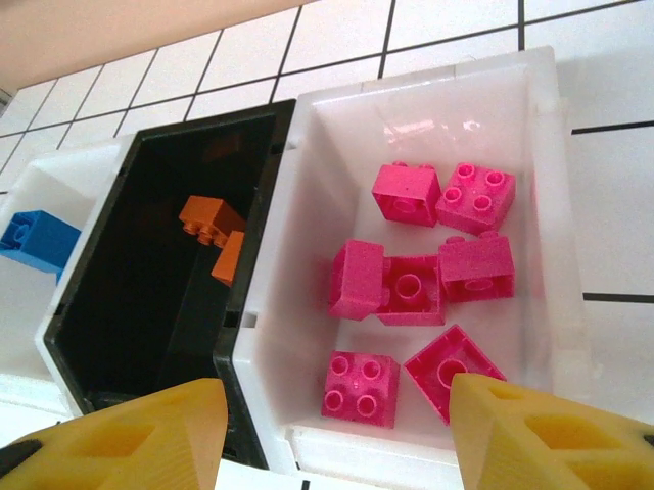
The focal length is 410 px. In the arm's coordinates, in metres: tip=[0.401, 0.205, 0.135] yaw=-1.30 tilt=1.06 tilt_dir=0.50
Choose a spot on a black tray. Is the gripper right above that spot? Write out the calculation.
Black tray: pixel (132, 305)
Spot straight below the gripper: (411, 436)
Gap right in the picture ≈ -0.162 m
Gap up in the picture ≈ 0.082 m
Picture right, in the arm's axes = (cos(yaw), sin(yaw)) = (cos(-1.30), sin(-1.30)) = (0.267, -0.964)
Picture up, in the arm's axes = (-sin(yaw), cos(yaw)) = (0.964, 0.267)
Move = gap right * picture right + gap up * picture up = -0.162 * (0.267, -0.964) + 0.082 * (0.964, 0.267) = (0.036, 0.178) m
Target = tip + move = (0.401, 0.205) + (0.036, 0.178) = (0.437, 0.383) m
Length of the move = sqrt(0.036^2 + 0.178^2) = 0.182 m
Lined up (within 0.02 m)? 0.182 >= 0.02, so no
